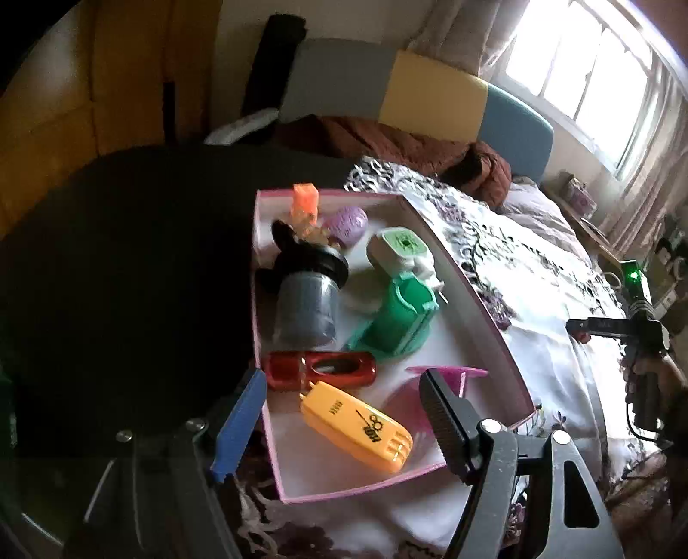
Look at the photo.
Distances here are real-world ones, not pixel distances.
Euclidean distance the spot at (186, 128) to the spot at (176, 439): 129.2 cm.
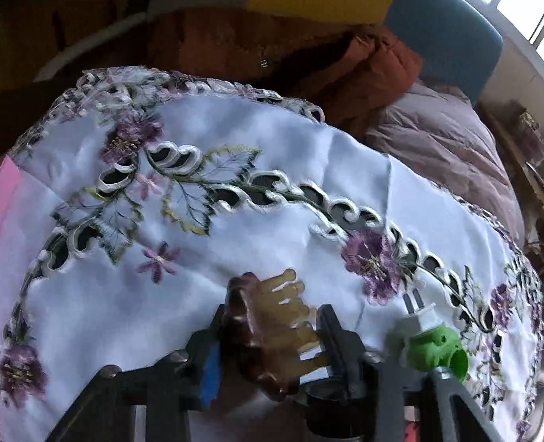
Euclidean distance the spot at (96, 199) to the spot at (349, 189): 19.8 cm.
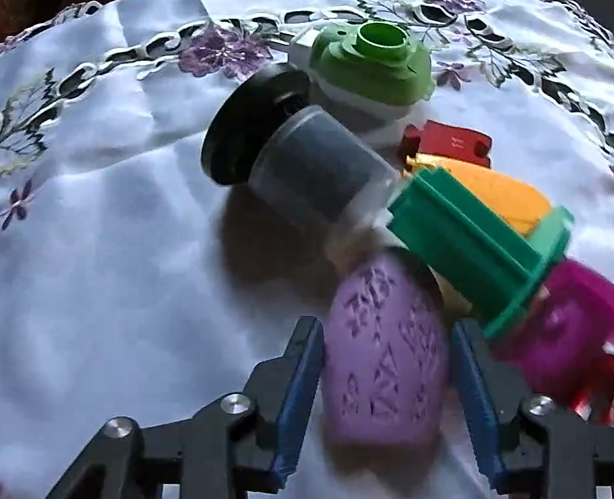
Euclidean distance the spot at (548, 227) to the spot at (316, 253): 8.9 cm.
